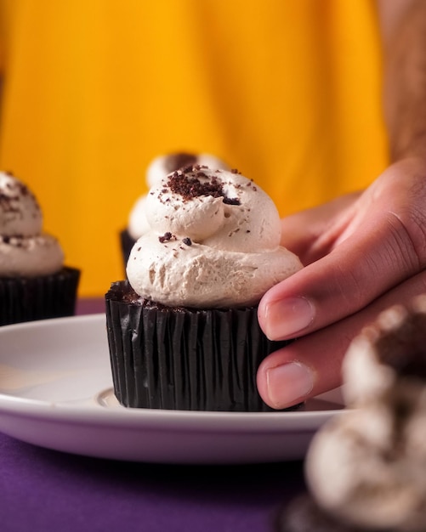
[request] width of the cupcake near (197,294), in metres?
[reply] 0.06m.
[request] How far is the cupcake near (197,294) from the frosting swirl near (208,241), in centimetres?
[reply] 2cm.
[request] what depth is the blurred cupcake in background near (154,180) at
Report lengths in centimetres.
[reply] 61cm.
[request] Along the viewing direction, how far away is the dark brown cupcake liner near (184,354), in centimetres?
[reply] 40cm.
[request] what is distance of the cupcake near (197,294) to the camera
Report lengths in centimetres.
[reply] 39cm.
